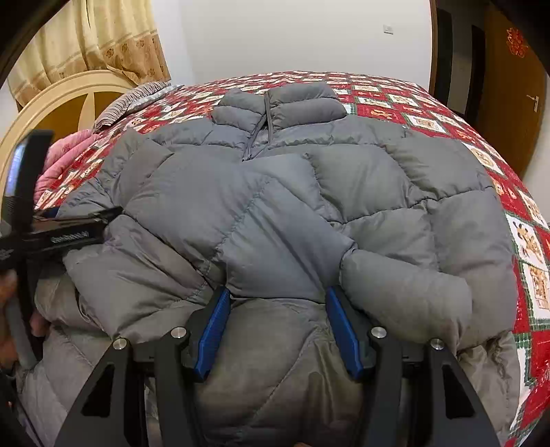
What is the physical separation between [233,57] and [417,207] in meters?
2.32

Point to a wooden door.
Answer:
[508,86]

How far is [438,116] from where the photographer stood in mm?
327

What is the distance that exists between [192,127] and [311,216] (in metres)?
0.26

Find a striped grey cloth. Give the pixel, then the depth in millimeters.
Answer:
(135, 96), 900 millimeters

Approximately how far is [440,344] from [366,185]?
102 millimetres

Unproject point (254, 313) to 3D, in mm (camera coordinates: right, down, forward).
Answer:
(-11, 37, 96)

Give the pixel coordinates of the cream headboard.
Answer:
(52,106)

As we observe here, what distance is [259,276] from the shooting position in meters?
0.10

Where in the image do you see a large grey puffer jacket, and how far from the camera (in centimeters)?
[344,193], 12.4 centimeters

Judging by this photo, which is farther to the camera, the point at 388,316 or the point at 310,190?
the point at 310,190

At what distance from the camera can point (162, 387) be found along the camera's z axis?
0.04m

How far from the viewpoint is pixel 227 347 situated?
0.251ft

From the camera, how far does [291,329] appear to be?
0.09 m

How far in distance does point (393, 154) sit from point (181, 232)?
163 mm

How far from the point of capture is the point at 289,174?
0.451ft

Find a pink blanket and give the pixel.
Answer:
(65, 154)

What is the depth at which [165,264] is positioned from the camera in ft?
0.35

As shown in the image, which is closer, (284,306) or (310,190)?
(284,306)

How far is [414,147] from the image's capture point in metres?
0.14

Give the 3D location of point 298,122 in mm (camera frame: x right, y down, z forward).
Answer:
(27, -141, 234)

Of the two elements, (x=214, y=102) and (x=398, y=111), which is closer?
(x=398, y=111)

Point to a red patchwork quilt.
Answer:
(529, 241)
